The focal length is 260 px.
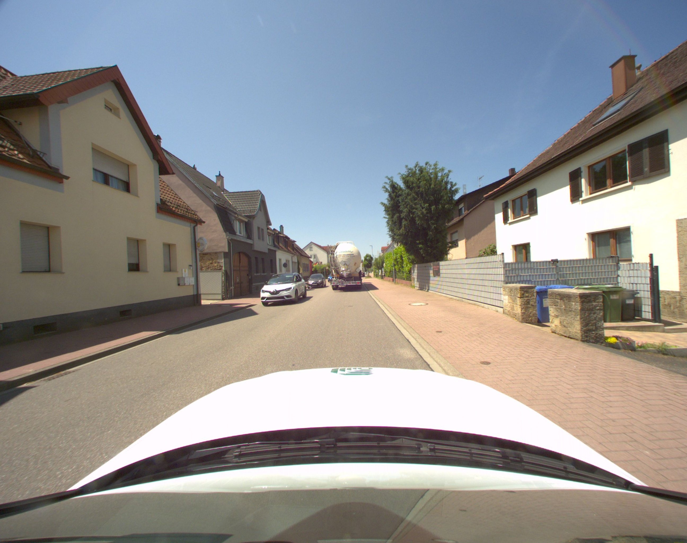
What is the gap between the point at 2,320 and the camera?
6177mm

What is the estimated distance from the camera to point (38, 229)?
730 cm

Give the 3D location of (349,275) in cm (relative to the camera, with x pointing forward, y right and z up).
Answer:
(1971, 13, -41)

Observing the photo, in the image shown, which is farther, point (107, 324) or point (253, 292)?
point (253, 292)

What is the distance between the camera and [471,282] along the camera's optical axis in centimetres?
990

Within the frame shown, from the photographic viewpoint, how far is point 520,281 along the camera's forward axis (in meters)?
8.34

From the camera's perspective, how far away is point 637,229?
8.64m

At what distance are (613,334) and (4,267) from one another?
15.2 metres

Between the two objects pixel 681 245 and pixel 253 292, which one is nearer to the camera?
pixel 681 245

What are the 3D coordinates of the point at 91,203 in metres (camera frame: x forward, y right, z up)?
(8.46, -8.47, 2.17)

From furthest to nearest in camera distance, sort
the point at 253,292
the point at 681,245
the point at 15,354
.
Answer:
the point at 253,292, the point at 681,245, the point at 15,354

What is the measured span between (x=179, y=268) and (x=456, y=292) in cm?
1327

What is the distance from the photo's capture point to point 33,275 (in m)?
6.85

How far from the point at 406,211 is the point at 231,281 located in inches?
502

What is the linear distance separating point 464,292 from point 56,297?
1348cm

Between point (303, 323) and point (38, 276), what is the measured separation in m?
7.21

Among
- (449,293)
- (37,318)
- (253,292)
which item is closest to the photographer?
(37,318)

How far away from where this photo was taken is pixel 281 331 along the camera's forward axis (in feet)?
22.0

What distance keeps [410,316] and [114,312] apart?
33.7ft

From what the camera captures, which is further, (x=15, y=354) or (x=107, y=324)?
(x=107, y=324)

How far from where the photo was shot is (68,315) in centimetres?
762

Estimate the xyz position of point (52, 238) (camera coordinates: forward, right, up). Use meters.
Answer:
(7.57, -8.72, 0.91)

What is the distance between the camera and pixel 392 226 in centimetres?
1644
